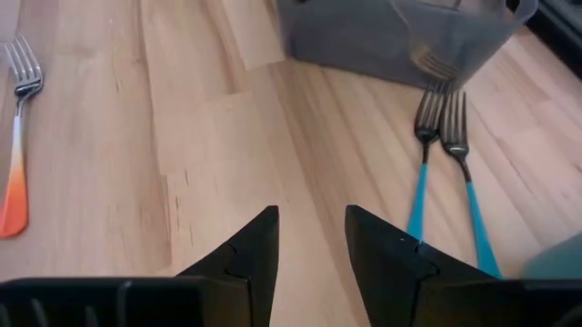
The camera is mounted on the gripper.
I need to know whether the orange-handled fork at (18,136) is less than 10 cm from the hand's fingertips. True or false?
False

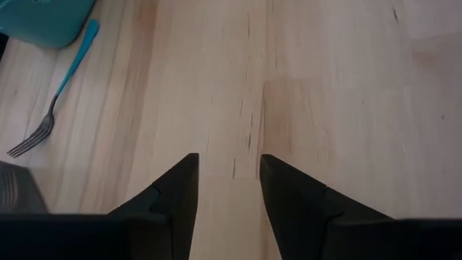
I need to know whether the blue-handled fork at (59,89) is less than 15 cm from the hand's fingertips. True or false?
False

